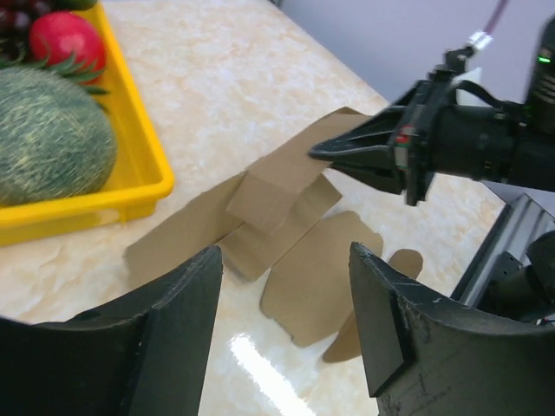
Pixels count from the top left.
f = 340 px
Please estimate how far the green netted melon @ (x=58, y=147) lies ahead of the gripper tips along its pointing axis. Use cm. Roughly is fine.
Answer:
12 cm
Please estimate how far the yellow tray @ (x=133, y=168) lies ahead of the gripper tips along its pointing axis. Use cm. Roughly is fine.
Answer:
20 cm
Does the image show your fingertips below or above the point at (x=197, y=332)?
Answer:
above
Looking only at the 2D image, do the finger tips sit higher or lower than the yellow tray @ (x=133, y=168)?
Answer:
lower
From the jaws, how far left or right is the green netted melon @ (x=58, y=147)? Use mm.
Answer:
left by 171 mm
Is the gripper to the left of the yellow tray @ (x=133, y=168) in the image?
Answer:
no
